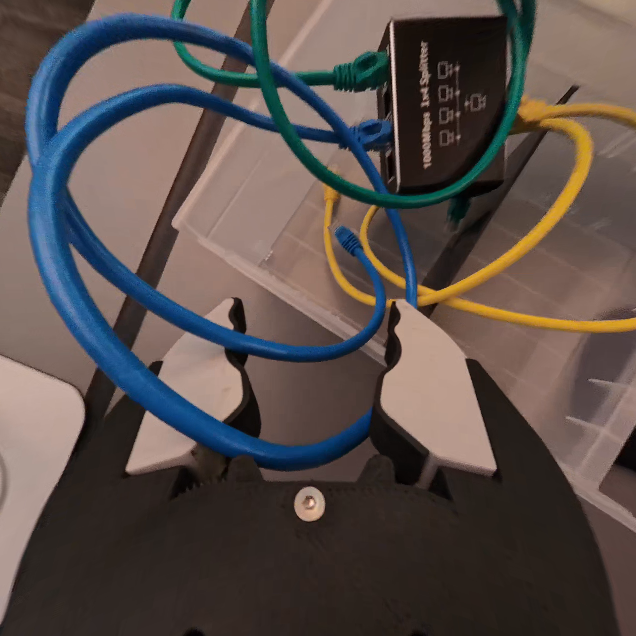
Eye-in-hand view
Depth of the point at <154, 259> from the viewer in centimetres? Roughly is fine. Just the number. 25
What distance separates the point at <128, 441> from the point at <269, 459> in centimetres? Roughly is fine. Just the number. 3
How far is the point at <632, 386> from where the picture was taken in centimetres? Roughly is fine. Just the number. 17
If I'm looking through this camera, how far away is the point at <131, 179> in centimetres? Roughly is fine. Just the number. 26
How far is the point at <154, 259> from the point at <482, 212> in centimetres? Roughly is fine. Just the number. 27
What distance is the point at <482, 212> from the camera at in centimetres? Roughly is fine. Just the number. 17
